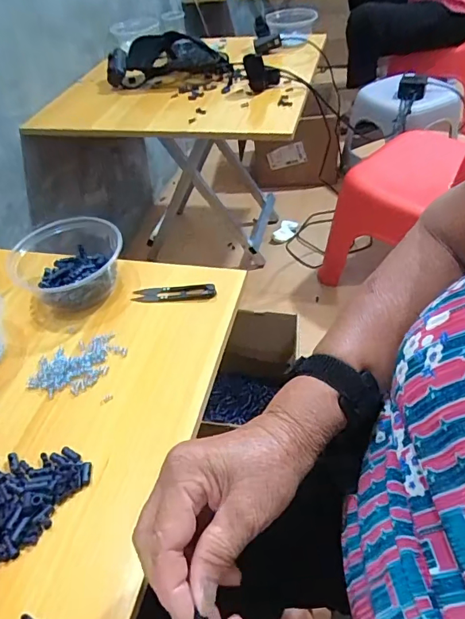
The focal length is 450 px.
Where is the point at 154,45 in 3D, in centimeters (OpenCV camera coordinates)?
(-18.2, -62.0, 105.5)

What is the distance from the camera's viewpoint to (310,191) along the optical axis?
160.9 centimetres

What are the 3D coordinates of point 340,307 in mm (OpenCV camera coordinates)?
(289, -5, 1203)

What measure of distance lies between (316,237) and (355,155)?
42.1 cm

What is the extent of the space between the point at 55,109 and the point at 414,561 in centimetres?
94.8

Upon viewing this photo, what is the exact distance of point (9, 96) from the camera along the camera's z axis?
3.032 feet

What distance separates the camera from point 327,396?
30.3cm

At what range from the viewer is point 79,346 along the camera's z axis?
50.9 cm

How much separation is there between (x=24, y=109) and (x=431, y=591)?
1.069 m

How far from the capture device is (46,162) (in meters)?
1.223

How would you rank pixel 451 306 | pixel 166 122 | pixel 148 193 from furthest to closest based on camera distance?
pixel 148 193 > pixel 166 122 > pixel 451 306

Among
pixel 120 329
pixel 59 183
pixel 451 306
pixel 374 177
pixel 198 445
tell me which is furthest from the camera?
pixel 59 183

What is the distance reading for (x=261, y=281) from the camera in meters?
1.305

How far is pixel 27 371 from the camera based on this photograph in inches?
19.33

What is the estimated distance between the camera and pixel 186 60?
105.4 cm

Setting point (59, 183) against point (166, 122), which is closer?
point (166, 122)

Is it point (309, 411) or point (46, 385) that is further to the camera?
point (46, 385)

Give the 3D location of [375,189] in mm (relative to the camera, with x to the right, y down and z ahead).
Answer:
(381, -318, 1197)

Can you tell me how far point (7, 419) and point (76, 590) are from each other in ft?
0.604

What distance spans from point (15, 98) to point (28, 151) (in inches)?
7.10

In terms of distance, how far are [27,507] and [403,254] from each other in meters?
0.372

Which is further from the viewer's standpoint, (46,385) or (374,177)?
(374,177)

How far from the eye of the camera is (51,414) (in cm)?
44.7
